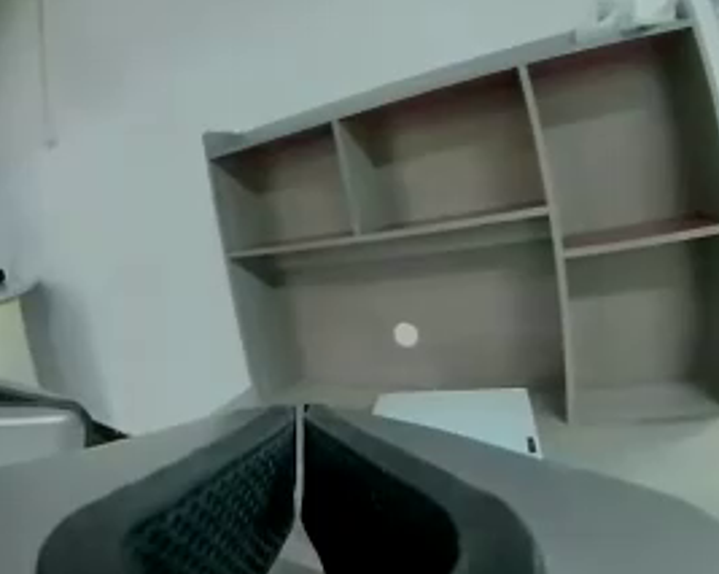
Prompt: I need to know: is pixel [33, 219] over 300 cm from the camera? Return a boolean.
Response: false

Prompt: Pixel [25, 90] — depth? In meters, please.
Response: 1.330 m

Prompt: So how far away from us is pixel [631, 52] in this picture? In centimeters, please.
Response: 51.9 cm

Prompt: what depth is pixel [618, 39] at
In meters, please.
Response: 0.464 m

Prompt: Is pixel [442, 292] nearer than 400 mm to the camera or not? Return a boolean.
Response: false

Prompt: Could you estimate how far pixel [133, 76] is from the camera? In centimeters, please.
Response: 101.8 cm

